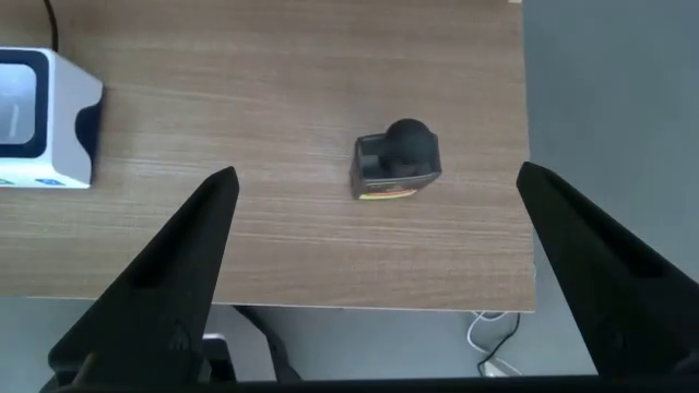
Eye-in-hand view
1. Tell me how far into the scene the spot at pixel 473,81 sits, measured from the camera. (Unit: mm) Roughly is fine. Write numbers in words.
three hundred eighty-nine millimetres
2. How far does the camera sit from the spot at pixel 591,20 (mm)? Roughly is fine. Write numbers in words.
one thousand two hundred sixty-five millimetres
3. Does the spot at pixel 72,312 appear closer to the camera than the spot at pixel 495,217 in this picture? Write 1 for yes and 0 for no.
0
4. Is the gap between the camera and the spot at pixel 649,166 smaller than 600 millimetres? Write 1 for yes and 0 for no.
0
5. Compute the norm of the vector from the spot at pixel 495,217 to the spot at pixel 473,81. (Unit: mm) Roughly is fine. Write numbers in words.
one hundred fifty millimetres
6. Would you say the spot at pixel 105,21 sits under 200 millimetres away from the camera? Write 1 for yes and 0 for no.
0
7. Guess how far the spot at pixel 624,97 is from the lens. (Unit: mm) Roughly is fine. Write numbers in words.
one thousand two hundred thirteen millimetres
